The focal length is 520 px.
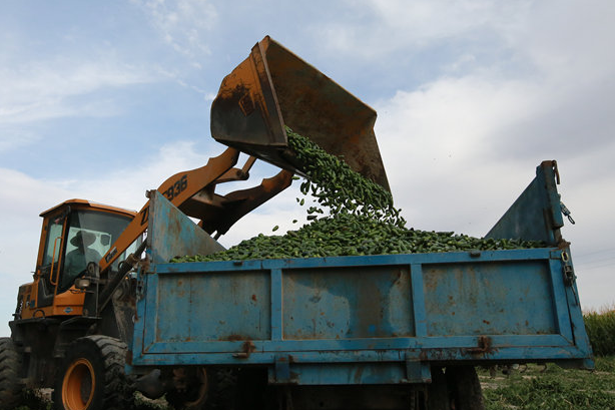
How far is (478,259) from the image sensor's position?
3.91 meters

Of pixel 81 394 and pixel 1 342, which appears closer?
pixel 81 394

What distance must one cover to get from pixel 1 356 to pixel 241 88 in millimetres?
5162

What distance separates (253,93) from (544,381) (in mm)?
7329

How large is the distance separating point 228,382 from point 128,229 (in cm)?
231

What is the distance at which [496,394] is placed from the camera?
28.0 ft

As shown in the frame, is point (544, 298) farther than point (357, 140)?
No

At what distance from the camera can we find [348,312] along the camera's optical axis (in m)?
3.95

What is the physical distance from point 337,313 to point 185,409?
3.30 m

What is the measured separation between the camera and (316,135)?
6.63 metres

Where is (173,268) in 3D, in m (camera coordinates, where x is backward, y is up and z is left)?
(-4.25, -0.51, 1.09)

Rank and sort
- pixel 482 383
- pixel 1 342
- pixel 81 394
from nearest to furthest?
1. pixel 81 394
2. pixel 1 342
3. pixel 482 383

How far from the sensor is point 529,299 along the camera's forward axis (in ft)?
12.6

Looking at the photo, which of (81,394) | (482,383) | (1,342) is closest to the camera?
(81,394)

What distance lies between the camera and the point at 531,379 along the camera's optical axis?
9921mm

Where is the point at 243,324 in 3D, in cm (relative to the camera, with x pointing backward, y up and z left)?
(-405, -92, 49)

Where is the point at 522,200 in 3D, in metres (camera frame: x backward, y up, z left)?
(-4.81, 0.04, -1.96)

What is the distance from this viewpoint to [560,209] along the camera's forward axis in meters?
4.09

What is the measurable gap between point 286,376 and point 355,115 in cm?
396

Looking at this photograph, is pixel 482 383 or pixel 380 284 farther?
pixel 482 383

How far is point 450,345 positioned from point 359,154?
3572mm

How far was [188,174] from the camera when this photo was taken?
6291mm

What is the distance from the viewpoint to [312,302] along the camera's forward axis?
13.2ft
